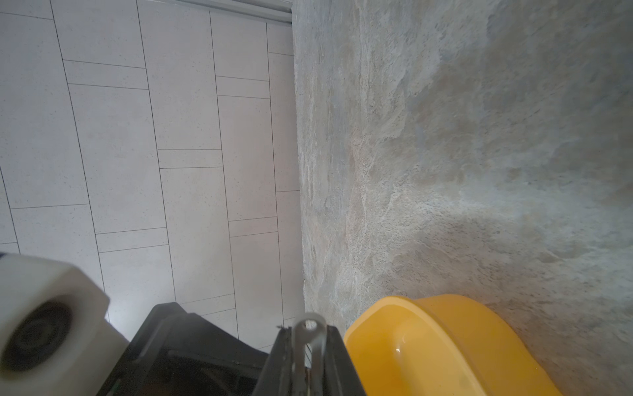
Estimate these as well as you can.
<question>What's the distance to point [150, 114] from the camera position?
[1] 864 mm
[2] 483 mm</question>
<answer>2</answer>
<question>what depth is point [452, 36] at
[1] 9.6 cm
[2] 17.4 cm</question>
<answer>2</answer>
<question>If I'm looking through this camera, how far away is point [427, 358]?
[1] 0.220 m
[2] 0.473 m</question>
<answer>1</answer>
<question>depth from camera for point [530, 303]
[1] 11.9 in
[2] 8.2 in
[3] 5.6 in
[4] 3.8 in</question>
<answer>3</answer>
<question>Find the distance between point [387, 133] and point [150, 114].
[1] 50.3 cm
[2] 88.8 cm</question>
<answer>1</answer>
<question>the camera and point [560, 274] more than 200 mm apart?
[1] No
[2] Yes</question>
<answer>1</answer>
